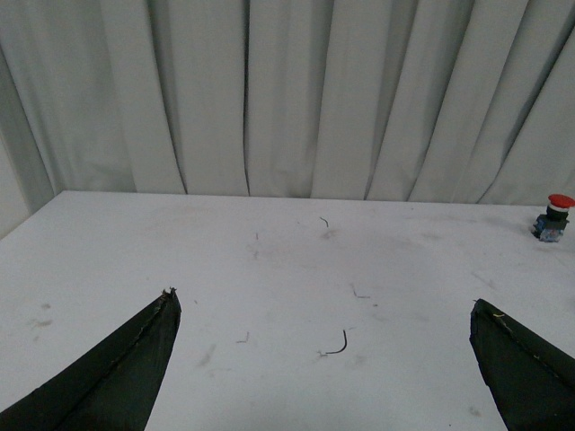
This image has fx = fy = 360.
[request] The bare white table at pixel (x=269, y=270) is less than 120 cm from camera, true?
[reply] Yes.
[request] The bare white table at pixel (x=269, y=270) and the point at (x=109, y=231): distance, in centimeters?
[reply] Around 28.5 cm.
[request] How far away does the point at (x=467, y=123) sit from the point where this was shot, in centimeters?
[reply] Around 59.2 cm.
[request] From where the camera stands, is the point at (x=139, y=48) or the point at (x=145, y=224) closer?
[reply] The point at (x=139, y=48).
